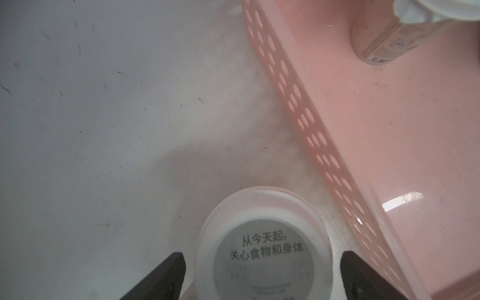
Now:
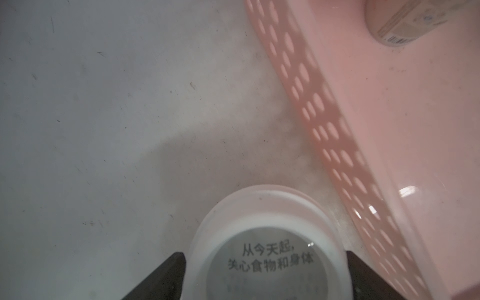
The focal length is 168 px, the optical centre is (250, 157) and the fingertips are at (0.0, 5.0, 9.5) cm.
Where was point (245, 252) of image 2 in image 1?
[244, 243]
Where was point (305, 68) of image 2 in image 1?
[297, 87]
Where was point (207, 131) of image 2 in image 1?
[213, 139]
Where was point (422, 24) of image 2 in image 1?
[396, 48]
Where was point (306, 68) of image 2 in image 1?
[298, 87]
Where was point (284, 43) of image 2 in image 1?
[280, 66]
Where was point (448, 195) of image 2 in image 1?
[431, 195]
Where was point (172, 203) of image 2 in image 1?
[181, 204]
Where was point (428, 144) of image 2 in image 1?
[410, 149]
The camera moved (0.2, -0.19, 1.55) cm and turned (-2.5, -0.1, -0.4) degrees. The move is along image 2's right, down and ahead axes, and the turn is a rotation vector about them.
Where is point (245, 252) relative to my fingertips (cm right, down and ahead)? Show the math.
Same point in image 1: (244, 243)
Lens distortion: small
Without the rotation = (244, 243) rotated by (2.5, 0.1, 0.4) degrees = (244, 234)
Disparity in y = 234 - 252 = -18 px
Pixels from centre = 234 - 157 = 77 px
Depth = (focal length · move down - pixels from centre · move ahead) / disparity = (168 · (-0.19) - 77 · 1.55) / (-18) = (-31.92 - 119.35) / (-18) = -151.27 / (-18) = 8.4 cm
Right of the camera ≈ -0.3 cm
Down from the camera ≈ 4.4 cm
Offset = (right, down, depth) - fingertips = (-0.3, 4.4, 8.4) - (0.0, 5.0, 9.5) = (-0.3, -0.6, -1.1) cm
If I closed now, would that point be between the fingertips? maybe
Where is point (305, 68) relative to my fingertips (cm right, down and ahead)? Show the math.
Same point in image 1: (297, 87)
Lens distortion: small
Without the rotation = (297, 87) rotated by (2.5, 0.1, 0.4) degrees = (299, 79)
Disparity in y = 79 - 68 = 11 px
Pixels from centre = 79 - 157 = -78 px
Depth = (focal length · move down - pixels from centre · move ahead) / disparity = (168 · (-0.19) - (-78) · 1.55) / 11 = (-31.92 - (-120.9)) / 11 = 88.98 / 11 = 8.1 cm
Right of the camera ≈ 2.6 cm
Down from the camera ≈ -4.0 cm
Offset = (right, down, depth) - fingertips = (2.6, -4.0, 8.1) - (0.0, 5.0, 9.5) = (2.6, -9.0, -1.4) cm
If I closed now, would that point be between the fingertips? no
